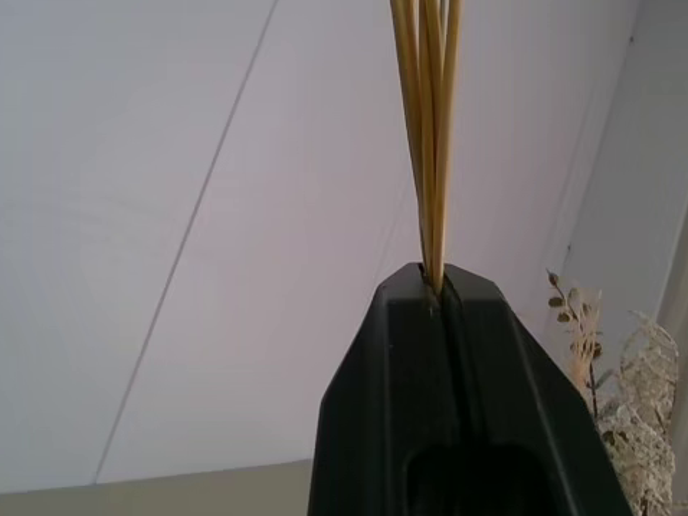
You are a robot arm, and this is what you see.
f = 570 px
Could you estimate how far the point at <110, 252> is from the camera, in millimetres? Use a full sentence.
The z-distance from the camera to the point at <110, 252> is 594 millimetres.
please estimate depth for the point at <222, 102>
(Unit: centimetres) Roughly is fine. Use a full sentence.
In camera coordinates, the point at <222, 102> has a depth of 65 centimetres.
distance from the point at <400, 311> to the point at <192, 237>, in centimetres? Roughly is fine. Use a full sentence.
distance from the point at <400, 311> to the point at <192, 237> is roughly 62 centimetres
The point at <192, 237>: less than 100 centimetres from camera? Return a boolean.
true
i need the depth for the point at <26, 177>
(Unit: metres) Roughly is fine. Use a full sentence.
The camera sees the point at <26, 177> at a depth of 0.51 metres.
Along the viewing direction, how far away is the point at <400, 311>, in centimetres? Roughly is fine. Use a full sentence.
Seen from the camera, the point at <400, 311> lies at a depth of 8 centimetres.
